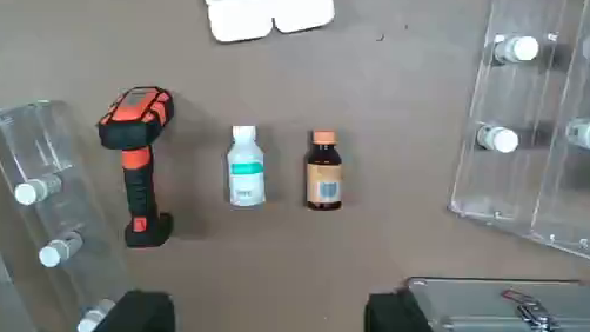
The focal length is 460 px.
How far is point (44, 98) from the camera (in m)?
0.595
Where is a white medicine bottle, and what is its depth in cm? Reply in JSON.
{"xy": [246, 166], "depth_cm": 56.1}
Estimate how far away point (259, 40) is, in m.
0.575
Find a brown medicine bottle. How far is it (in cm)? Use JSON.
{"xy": [323, 171], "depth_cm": 56.2}
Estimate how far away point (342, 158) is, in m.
0.600
